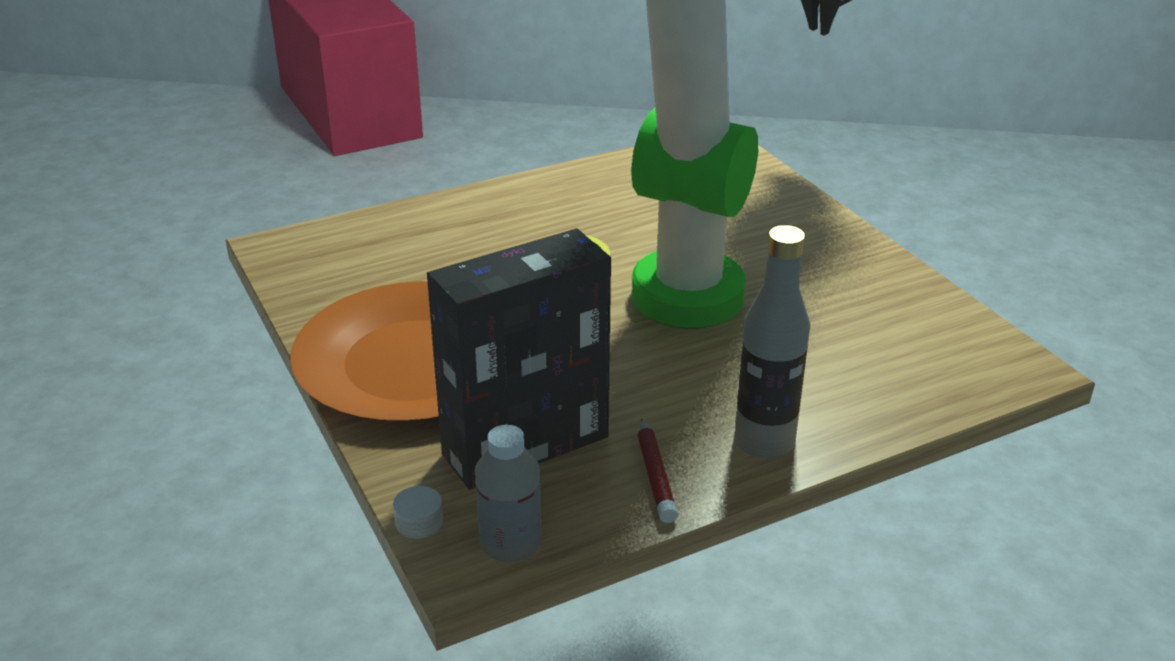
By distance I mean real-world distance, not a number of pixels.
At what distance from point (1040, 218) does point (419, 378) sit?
8.032 ft

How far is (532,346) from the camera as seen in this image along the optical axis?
1.100m

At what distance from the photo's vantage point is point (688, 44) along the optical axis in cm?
116.8

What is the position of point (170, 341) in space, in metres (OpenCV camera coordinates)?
(-0.946, 0.024, 2.798)

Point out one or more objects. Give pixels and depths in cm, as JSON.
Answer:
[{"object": "cylinder", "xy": [418, 511], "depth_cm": 109.0}]

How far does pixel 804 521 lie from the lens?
2.317 m

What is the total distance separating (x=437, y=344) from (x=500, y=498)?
15.9cm

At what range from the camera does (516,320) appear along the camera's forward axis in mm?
1075

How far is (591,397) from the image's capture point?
3.846ft

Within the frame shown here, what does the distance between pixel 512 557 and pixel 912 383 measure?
48.0 centimetres

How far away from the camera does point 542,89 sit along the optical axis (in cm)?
384.6

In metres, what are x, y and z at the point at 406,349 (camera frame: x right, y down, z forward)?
(-0.195, 0.020, 1.329)

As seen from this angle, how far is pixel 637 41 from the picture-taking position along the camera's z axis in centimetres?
371.6

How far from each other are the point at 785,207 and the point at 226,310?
171.0cm

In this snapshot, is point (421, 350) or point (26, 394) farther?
point (26, 394)

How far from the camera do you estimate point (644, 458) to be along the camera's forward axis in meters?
1.171

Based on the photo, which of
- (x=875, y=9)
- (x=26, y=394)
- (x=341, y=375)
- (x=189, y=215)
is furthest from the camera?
(x=875, y=9)

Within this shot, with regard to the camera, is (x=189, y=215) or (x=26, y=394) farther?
(x=189, y=215)
